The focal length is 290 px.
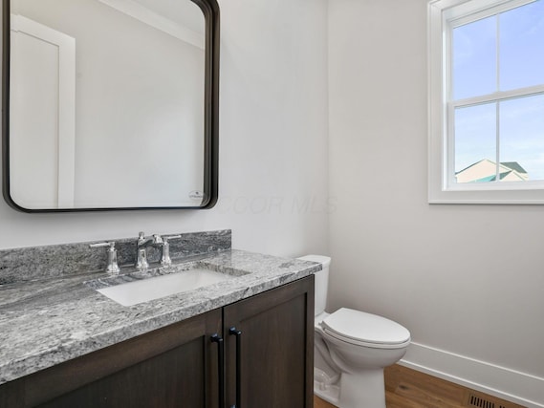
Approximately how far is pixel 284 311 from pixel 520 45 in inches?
79.7

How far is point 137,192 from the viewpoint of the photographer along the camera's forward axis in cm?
120

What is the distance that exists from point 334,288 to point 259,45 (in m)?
1.78

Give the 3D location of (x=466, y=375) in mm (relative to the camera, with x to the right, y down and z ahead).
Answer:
(1175, 1035, 1757)

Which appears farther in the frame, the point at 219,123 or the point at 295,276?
the point at 219,123

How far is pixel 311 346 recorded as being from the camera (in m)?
1.19

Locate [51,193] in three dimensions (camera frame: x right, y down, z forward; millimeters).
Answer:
(-733, -35, 987)

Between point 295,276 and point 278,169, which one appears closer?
point 295,276

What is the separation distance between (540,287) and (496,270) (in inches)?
7.8

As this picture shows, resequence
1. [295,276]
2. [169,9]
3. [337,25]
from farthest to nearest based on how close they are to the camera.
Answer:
[337,25] → [169,9] → [295,276]

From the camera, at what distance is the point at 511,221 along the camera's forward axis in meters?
1.63

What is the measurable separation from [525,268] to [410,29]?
1.62 meters

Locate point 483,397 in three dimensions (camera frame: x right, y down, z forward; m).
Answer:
(1.20, 1.10, 1.65)

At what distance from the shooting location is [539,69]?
1621mm

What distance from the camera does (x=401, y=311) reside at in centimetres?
200

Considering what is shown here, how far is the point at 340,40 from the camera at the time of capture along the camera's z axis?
88.0 inches

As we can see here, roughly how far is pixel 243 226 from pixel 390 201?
1.07 meters

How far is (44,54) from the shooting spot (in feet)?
3.16

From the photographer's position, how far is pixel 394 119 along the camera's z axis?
201 centimetres

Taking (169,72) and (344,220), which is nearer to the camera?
(169,72)

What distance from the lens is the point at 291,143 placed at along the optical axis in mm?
1943

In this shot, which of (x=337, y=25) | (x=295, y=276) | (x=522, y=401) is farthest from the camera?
(x=337, y=25)

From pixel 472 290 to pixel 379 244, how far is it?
23.8 inches
